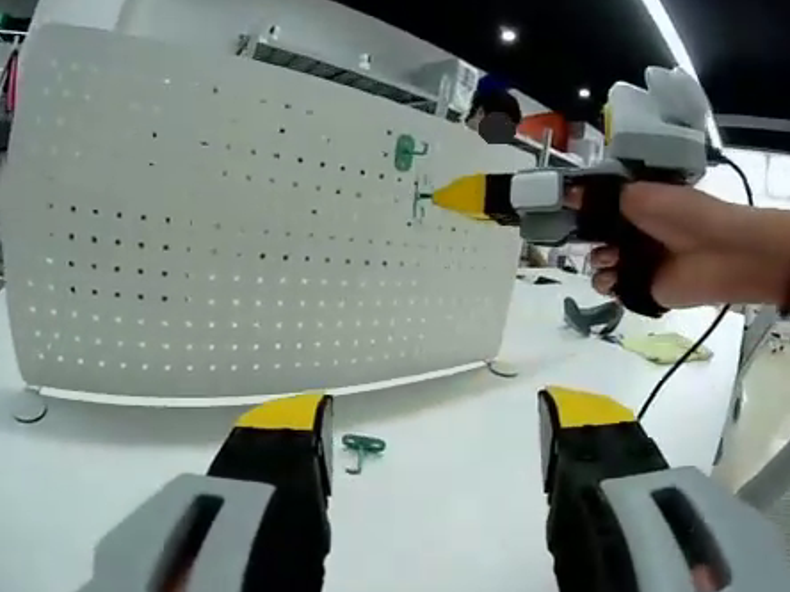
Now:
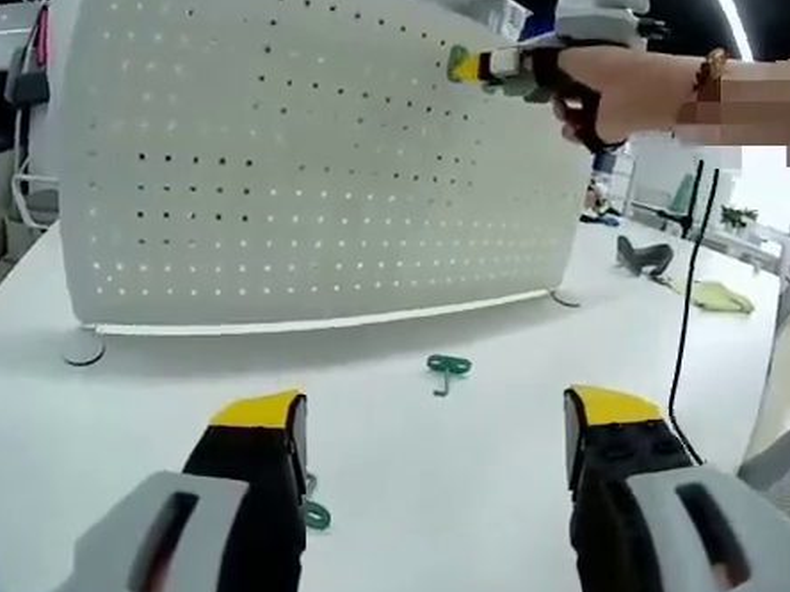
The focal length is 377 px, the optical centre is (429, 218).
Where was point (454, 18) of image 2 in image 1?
[369, 98]
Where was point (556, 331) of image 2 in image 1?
[488, 403]
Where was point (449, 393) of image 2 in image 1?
[362, 471]
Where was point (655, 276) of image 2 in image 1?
[606, 334]
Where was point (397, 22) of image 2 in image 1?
[310, 106]
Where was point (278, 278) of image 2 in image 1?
[204, 356]
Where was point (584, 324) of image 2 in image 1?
[521, 393]
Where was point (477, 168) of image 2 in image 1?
[398, 246]
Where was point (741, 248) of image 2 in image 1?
hidden
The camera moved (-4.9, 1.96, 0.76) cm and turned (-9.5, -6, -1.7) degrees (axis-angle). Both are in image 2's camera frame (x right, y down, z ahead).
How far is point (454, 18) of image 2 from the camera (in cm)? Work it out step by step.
Same point in image 1: (369, 98)
Lens distortion: too large to triangulate
Estimated depth ≈ 37.7 cm
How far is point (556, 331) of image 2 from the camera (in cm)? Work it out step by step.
Same point in image 1: (488, 403)
Lens distortion: too large to triangulate
Estimated depth ≈ 49.3 cm
